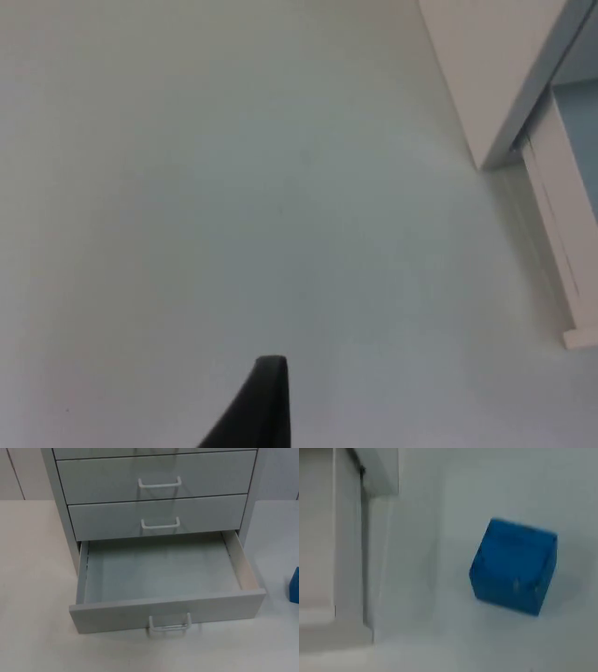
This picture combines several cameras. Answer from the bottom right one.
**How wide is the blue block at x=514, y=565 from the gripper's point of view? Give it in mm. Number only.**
60

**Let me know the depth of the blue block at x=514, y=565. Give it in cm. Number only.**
36.3

